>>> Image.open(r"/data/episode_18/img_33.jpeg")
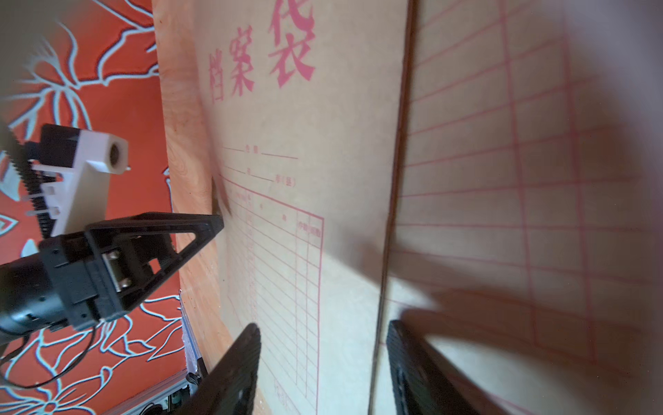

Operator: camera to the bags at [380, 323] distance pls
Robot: ~98 millimetres.
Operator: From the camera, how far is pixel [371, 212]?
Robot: ~92 millimetres.
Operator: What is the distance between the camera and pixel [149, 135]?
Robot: ~512 millimetres.
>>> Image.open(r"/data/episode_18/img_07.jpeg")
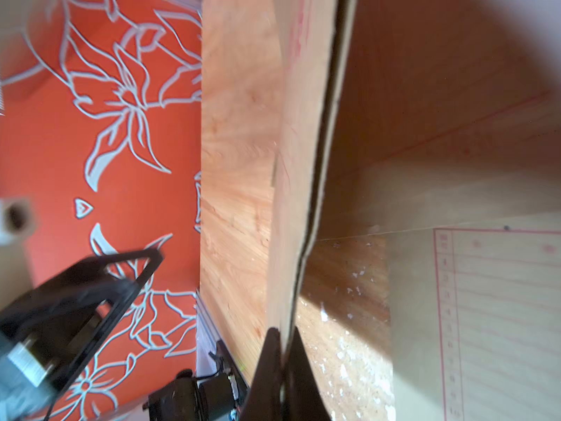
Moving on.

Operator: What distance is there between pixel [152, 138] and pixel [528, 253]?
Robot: ~682 millimetres.
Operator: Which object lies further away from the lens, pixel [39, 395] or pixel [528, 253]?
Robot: Pixel [39, 395].
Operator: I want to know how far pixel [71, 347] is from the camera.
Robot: ~170 millimetres.
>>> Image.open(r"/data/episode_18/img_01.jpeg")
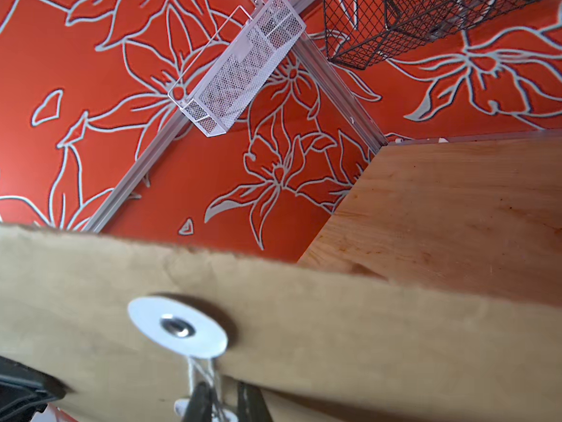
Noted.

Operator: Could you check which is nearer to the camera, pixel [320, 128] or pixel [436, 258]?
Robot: Pixel [436, 258].
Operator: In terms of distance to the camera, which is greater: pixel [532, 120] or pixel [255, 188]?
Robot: Pixel [255, 188].
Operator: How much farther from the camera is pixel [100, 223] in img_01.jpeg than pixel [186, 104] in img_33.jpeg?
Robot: 300 millimetres.
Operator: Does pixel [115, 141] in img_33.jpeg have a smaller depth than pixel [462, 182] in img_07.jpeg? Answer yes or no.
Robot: No.
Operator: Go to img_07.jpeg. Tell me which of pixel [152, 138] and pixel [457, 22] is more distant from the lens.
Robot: Pixel [152, 138].
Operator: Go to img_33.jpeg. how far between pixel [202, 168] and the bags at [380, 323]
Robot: ~284 millimetres.
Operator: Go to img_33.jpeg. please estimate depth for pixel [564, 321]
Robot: ~55 millimetres.
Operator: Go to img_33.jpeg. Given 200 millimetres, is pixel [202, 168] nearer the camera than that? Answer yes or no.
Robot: No.
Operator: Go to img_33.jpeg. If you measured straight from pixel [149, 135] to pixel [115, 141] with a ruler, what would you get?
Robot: ~377 millimetres.
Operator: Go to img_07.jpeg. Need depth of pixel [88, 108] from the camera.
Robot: ~518 millimetres.
